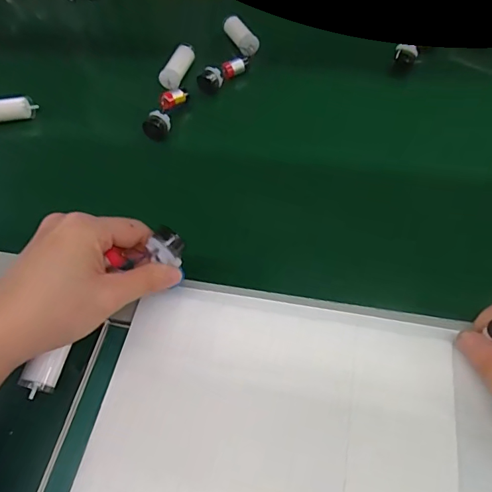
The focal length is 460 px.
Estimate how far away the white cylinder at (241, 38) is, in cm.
49.3
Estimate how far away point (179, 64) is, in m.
0.463
